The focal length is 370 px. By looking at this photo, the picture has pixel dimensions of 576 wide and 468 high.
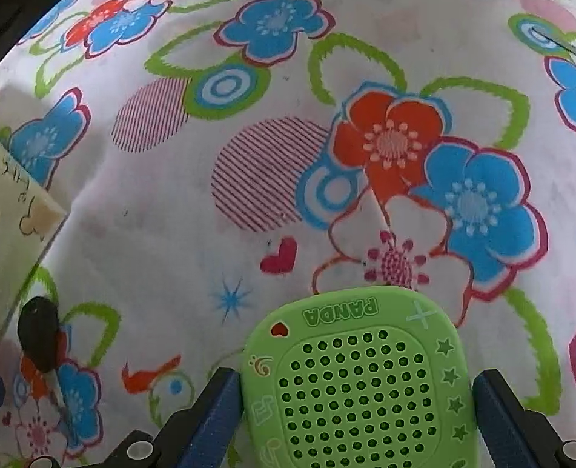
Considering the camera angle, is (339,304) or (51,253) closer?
(339,304)

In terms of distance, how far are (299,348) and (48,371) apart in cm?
13.7

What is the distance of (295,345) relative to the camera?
0.112 metres

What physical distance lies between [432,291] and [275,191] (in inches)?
3.23

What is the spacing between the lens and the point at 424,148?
0.560 ft

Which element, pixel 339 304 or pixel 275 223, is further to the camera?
pixel 275 223

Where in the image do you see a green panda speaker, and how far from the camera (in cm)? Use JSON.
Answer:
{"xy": [361, 408], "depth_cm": 10.2}

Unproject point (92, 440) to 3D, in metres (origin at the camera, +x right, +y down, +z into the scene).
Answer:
(-0.097, 0.090, 0.138)

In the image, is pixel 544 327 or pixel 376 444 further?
pixel 544 327

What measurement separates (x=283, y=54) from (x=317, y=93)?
0.136 feet

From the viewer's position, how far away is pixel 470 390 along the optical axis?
97mm

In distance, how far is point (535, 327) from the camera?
130 millimetres

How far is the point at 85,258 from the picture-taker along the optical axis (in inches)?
6.83

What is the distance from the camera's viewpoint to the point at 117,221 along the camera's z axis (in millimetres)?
178

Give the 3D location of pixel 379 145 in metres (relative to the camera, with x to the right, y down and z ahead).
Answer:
(0.043, -0.043, 0.174)

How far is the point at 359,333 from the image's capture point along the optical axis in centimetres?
10.9

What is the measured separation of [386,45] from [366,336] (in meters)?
0.179

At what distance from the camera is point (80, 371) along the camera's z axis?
152 millimetres
